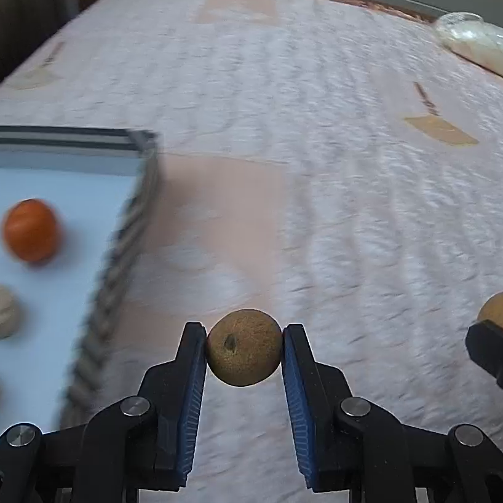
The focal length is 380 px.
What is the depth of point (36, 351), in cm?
15.9
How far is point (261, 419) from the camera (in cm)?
15.2
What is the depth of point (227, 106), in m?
0.281
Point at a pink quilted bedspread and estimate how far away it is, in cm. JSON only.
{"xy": [370, 165], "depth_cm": 25.4}
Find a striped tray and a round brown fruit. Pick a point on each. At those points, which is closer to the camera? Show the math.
Striped tray: at (124, 239), depth ≈ 16.9 cm
Round brown fruit: at (245, 348), depth ≈ 10.9 cm
Compare the depths: 10.9 < 16.9
Answer: round brown fruit
